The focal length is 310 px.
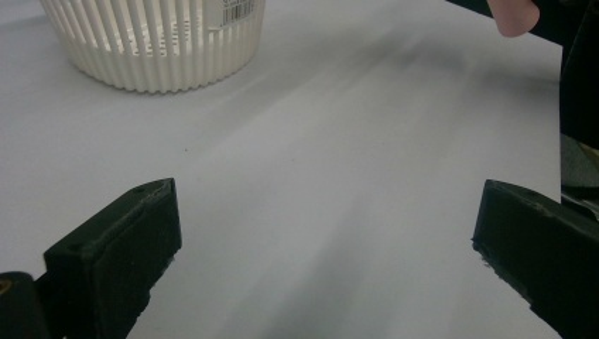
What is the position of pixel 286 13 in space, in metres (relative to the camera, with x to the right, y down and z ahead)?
(-0.013, -0.174, 0.341)

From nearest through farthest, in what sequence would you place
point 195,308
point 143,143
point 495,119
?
1. point 195,308
2. point 143,143
3. point 495,119

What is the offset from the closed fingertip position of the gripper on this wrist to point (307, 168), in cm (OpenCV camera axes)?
(-0.5, -0.7, 8.3)

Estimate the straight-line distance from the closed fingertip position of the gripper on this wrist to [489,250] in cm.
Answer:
5.3

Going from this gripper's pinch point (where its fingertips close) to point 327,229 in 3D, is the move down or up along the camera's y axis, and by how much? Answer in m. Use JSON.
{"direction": "down", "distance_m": 0.027}

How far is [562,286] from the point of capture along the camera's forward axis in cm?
6.4

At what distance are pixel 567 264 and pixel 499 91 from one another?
31.2cm

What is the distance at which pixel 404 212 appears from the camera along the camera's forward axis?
0.187m

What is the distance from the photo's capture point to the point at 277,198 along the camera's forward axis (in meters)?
0.176

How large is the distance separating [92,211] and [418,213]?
180 millimetres

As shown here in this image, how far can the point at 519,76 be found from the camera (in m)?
0.349

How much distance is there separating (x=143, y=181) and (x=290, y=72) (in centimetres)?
15.4

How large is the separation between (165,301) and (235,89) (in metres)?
0.156

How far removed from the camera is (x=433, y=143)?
23.6cm

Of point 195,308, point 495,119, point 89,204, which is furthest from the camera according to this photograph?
point 495,119

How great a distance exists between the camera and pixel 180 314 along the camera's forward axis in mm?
128

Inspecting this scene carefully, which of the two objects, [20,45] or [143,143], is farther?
[20,45]

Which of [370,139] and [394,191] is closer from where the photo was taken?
[394,191]

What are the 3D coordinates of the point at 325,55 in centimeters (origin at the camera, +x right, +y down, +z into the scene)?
(2.7, -10.9, 29.5)

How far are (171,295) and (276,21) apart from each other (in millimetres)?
286

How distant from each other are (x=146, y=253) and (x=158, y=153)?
12.3 cm

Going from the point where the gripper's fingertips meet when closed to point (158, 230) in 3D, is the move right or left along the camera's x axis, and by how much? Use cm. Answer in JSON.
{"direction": "left", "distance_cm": 4.6}

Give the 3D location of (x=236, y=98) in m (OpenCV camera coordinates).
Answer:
(-0.046, -0.053, 0.227)

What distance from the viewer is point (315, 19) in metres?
0.347

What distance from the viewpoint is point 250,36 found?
234 mm

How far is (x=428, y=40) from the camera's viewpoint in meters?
0.368

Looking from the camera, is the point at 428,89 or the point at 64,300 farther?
the point at 428,89
